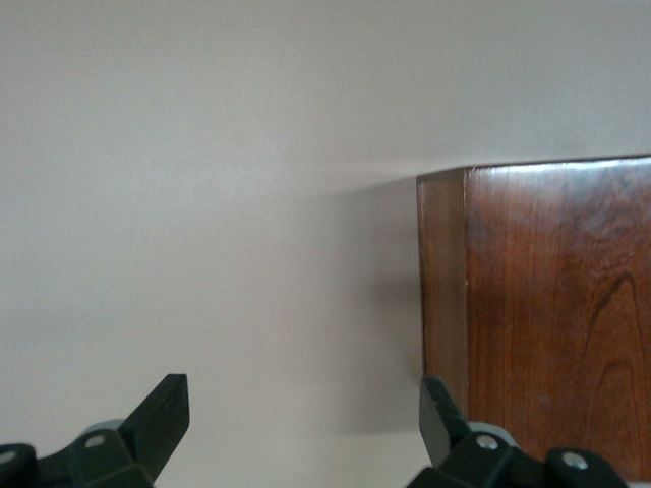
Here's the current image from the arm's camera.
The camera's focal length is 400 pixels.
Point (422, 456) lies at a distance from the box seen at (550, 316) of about fifteen inches.
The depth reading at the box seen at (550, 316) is fifteen inches.
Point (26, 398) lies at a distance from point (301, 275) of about twenty inches.
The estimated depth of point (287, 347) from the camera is twenty-five inches.
